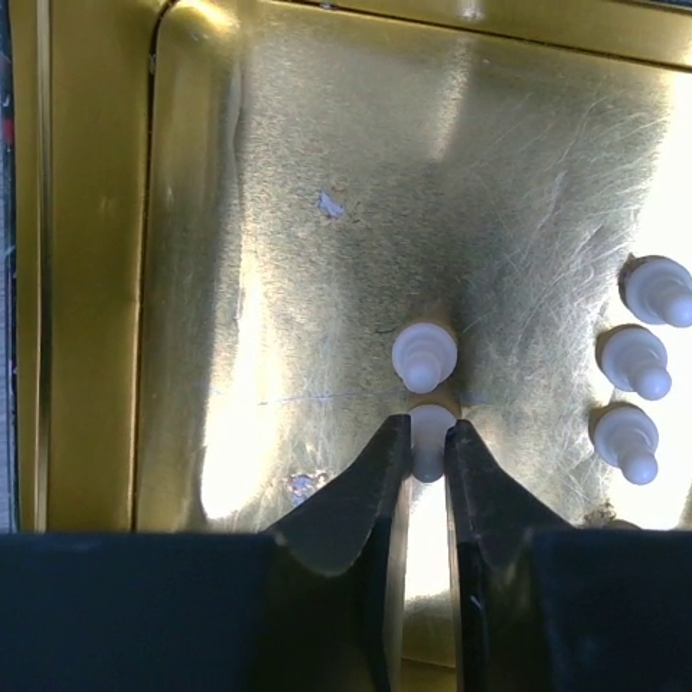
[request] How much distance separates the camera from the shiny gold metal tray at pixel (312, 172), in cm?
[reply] 14.9cm.
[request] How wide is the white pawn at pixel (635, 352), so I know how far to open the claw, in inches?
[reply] 0.6in.
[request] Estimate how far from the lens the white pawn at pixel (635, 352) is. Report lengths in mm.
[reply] 147mm.
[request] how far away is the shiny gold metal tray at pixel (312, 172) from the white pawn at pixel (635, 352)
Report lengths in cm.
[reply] 8.8cm.
